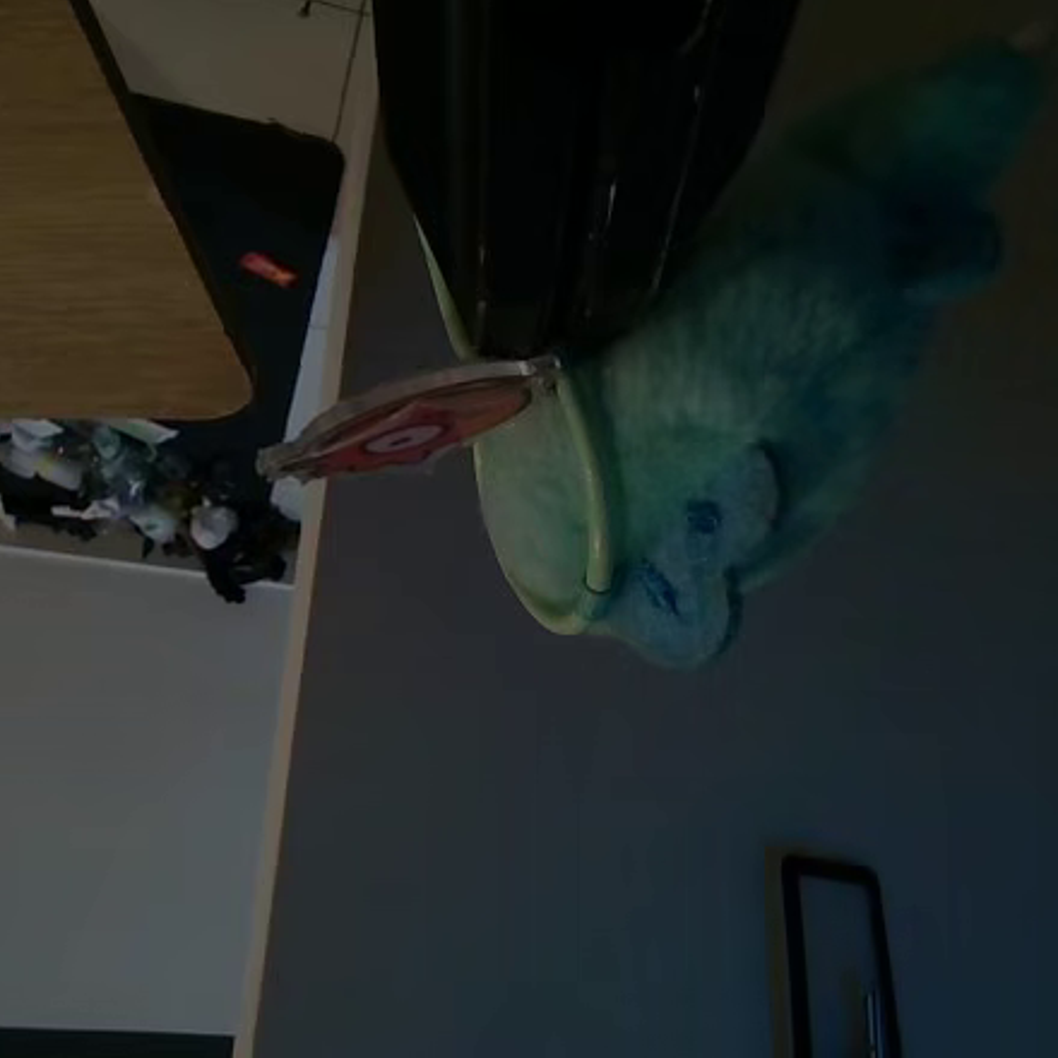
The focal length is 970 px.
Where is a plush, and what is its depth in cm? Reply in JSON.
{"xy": [736, 414], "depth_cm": 9.7}
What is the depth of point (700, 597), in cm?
10.9
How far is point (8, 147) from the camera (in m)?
0.231
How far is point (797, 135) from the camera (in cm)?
10.2
